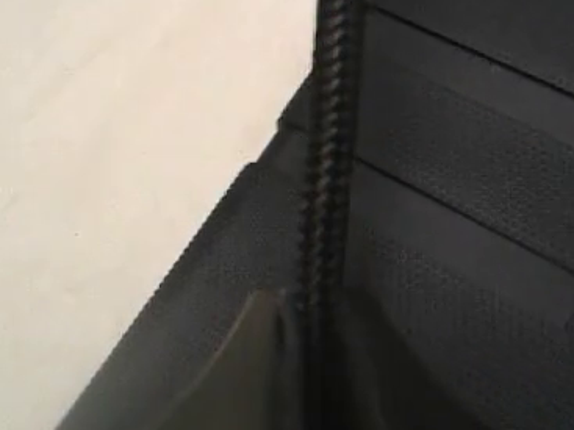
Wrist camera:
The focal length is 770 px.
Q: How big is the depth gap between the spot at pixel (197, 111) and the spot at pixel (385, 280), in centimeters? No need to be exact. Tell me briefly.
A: Looks like 11 cm.
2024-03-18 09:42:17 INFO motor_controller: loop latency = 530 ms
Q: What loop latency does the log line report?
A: The log line reports a loop latency of 530 ms.
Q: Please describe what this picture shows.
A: The picture shows a close view of a dark, textured object with ridged edges resting beside a pale surface, with a dark braided cord-like item running vertically in front of it.
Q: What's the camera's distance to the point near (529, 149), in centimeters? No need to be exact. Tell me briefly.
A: The depth is 16 cm.
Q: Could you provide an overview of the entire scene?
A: A dark object with textured panels and straight seams fills much of the view, and a plain, light-coloured surface lies to its left. A dark, braided strand runs down the middle, and blurred shapes appear near the bottom. The image is somewhat soft and low in detail.
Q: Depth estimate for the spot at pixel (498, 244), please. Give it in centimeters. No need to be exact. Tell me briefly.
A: Roughly 16 cm from the viewpoint.
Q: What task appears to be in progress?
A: Possibly handling a braided cord
